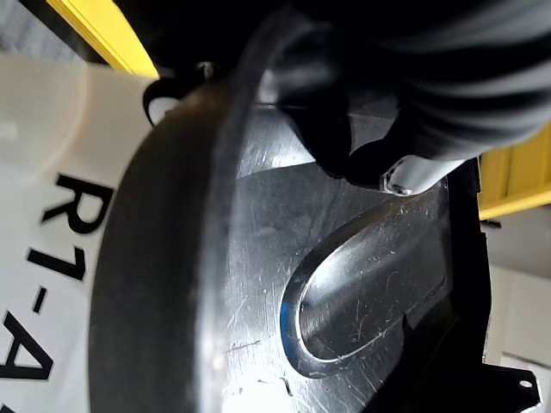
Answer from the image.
how far away is the spot at pixel column 96, row 382 from the camera in this shot
(Unit: inches)
Roughly 1.8in
Give me the depth of the spot at pixel column 308, row 186. (Unit: inches)
Roughly 3.0in
Quick one: depth of the spot at pixel column 371, row 317, in inches?
Roughly 4.3in
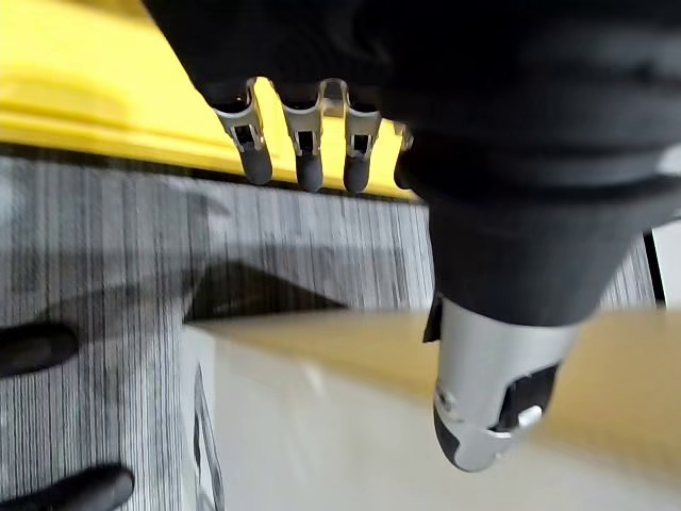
how far away is the spot at pixel column 314, row 450 from the camera in this shot
(Unit: inches)
Roughly 6.7in
Give me the depth of the spot at pixel column 173, row 270. (Unit: inches)
Roughly 21.3in
Quick one: depth of the spot at pixel column 138, row 346, in inches?
Roughly 19.8in
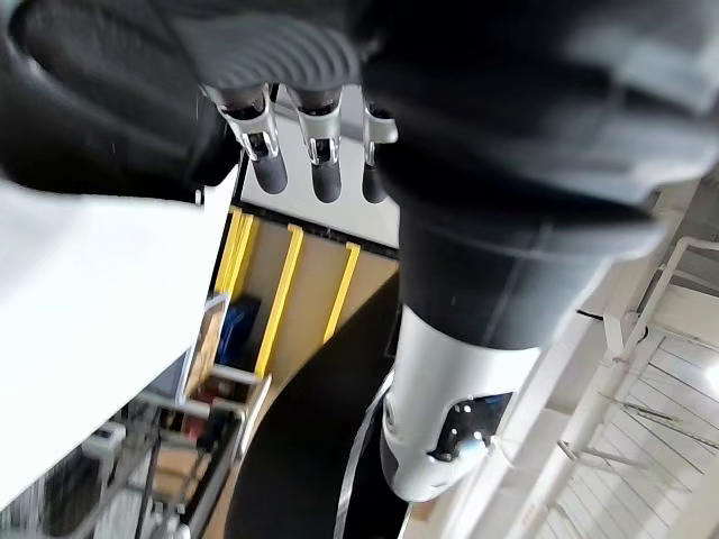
how far away is the spot at pixel column 465, row 426 from the camera in this shot
(Unit: inches)
Roughly 3.8in
Give me the depth of the spot at pixel column 342, row 421. (Unit: inches)
Roughly 5.2in
Quick one: depth of the spot at pixel column 427, row 225, in inches?
Roughly 2.4in
